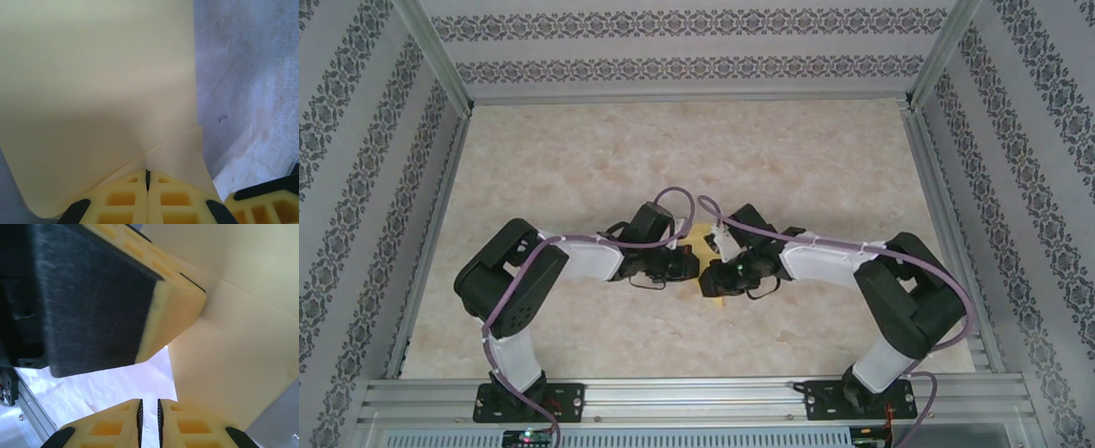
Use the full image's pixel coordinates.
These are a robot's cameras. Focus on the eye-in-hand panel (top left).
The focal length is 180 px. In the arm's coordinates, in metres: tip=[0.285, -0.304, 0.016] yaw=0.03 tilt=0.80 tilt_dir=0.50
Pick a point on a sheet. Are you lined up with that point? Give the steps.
Sheet: at (93, 93)
Going straight down, the gripper lands at: (143, 178)
Error right in the image ≈ -0.027 m
Error up in the image ≈ 0.045 m
Image right, in the arm's axes = (cos(yaw), sin(yaw)) = (cos(0.03), sin(0.03)) = (1.000, 0.030)
Image up, in the arm's axes = (-sin(yaw), cos(yaw)) = (-0.030, 1.000)
Move = error right × image right + error up × image up = -0.027 × (1.000, 0.030) + 0.045 × (-0.030, 1.000) = (-0.028, 0.044) m
Goal = tip + move = (0.285, -0.304) + (-0.028, 0.044) = (0.257, -0.260) m
Distance to move = √((-0.028)² + 0.044²) = 0.052 m
Lined up (within 0.02 m)? 0.052 ≥ 0.02, so no
